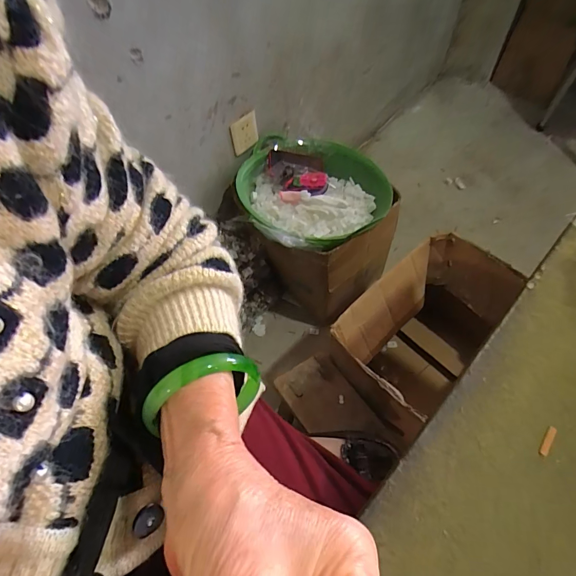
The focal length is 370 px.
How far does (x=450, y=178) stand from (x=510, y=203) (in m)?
0.225

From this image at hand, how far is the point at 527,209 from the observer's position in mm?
1328

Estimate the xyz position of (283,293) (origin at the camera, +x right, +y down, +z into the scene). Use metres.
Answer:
(-0.012, 0.015, 1.064)

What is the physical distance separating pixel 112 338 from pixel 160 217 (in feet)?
0.313

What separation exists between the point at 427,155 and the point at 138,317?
4.695 ft

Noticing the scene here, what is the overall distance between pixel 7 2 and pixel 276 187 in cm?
87.4

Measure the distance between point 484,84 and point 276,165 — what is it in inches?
49.37

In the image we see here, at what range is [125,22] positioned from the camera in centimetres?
59.7

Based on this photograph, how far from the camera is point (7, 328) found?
156 millimetres

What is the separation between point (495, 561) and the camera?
21.6cm

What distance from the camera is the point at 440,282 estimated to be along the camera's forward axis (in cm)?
94.0

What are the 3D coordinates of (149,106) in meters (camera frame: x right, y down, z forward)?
(-0.270, -0.354, 0.726)

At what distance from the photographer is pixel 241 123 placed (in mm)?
920

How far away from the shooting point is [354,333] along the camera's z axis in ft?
2.583

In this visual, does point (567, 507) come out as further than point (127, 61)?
No

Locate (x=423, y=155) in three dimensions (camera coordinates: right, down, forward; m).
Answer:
(0.521, -0.510, 1.432)

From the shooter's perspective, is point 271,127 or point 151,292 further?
point 271,127

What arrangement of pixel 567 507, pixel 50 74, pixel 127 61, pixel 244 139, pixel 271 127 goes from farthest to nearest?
pixel 271 127 → pixel 244 139 → pixel 127 61 → pixel 567 507 → pixel 50 74

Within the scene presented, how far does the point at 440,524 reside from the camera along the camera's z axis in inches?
8.92

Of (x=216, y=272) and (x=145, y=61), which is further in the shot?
(x=145, y=61)

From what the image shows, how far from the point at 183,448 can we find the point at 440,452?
169 mm

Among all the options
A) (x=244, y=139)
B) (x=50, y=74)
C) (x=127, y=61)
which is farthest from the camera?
(x=244, y=139)

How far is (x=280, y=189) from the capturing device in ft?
3.224
